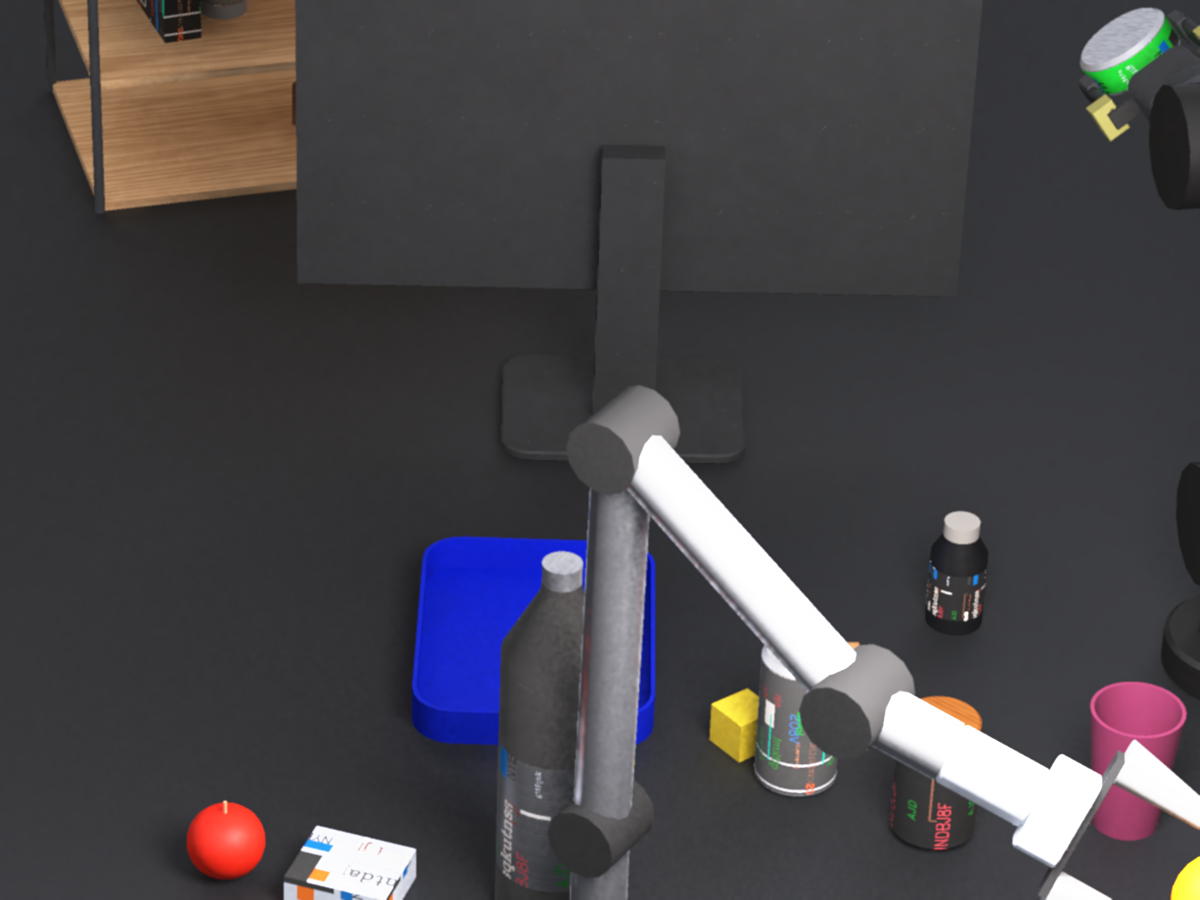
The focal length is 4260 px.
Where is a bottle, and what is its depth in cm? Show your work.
Position in the image: (957, 577)
Edges: (952, 634), (963, 512)
Span in the image = √((963 - 952)² + (634 - 512)²) = 122 px
Real span ≈ 10.7 cm
Depth = focal length · real span / span in the image = 4260 · 10.7 / 122 = 373.6 cm
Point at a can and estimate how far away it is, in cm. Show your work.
Position in the image: (1127, 48)
Edges: (1093, 79), (1163, 15)
Span in the image = √((1163 - 1093)² + (79 - 15)²) = 95 px
Real span ≈ 8.2 cm
Depth = focal length · real span / span in the image = 4260 · 8.2 / 95 = 367.7 cm
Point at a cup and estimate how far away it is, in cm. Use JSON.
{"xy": [1115, 731], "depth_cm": 330.8}
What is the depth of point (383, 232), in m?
3.78
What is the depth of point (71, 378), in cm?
390.6
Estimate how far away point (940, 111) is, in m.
3.72
